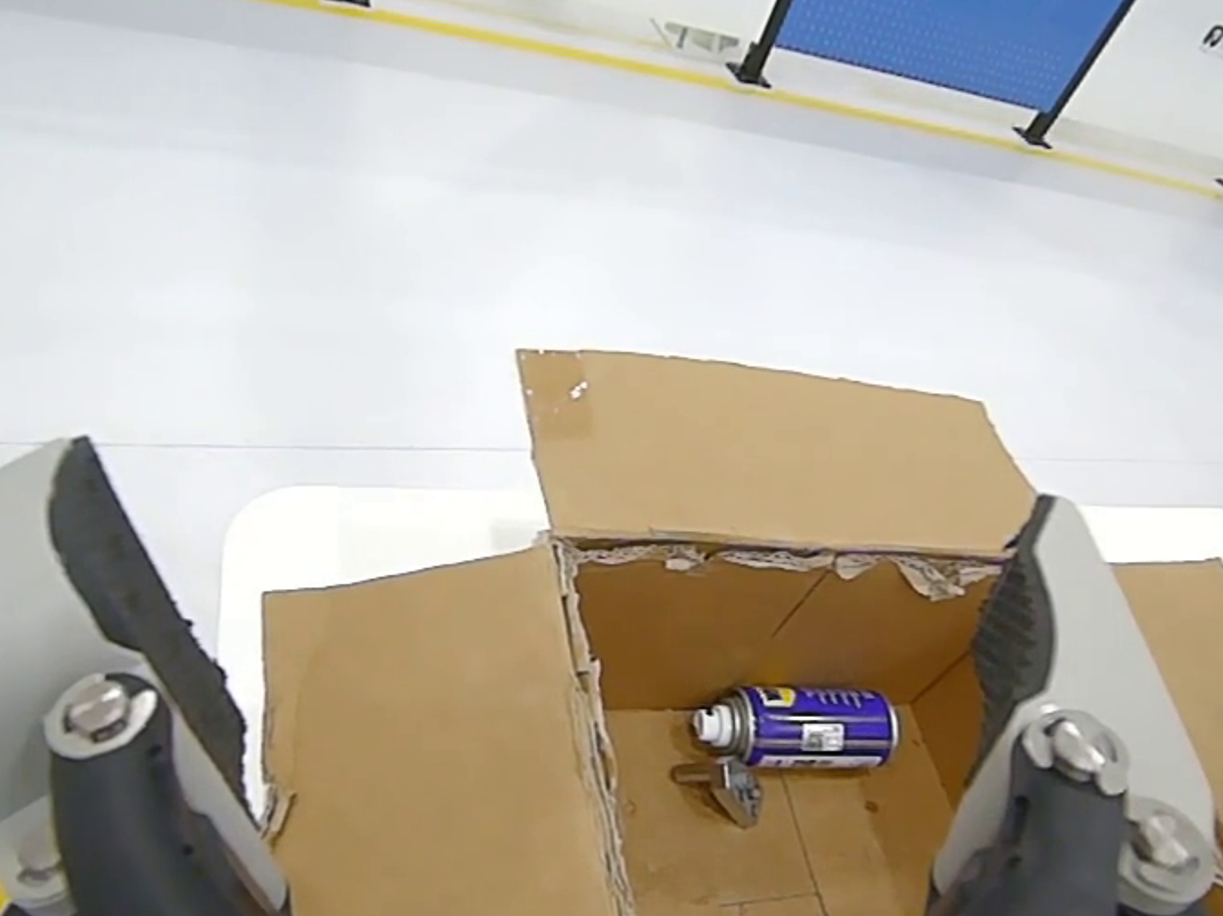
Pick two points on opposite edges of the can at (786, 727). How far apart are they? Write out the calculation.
Physical span ≈ 11.9 cm
Edge pixels: (692, 727), (897, 727)
Apparent span = 897 − 692 = 205 px
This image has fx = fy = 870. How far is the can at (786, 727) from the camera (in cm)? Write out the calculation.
Distance = focal length × physical span / apparent span = 870 × 11.9 / 205 = 50.5 cm
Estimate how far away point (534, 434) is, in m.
0.396
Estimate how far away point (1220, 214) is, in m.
4.129
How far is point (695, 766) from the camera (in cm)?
48.6
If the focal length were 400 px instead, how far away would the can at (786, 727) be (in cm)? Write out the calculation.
Distance = focal length × physical span / apparent span = 400 × 11.9 / 205 = 23.2 cm
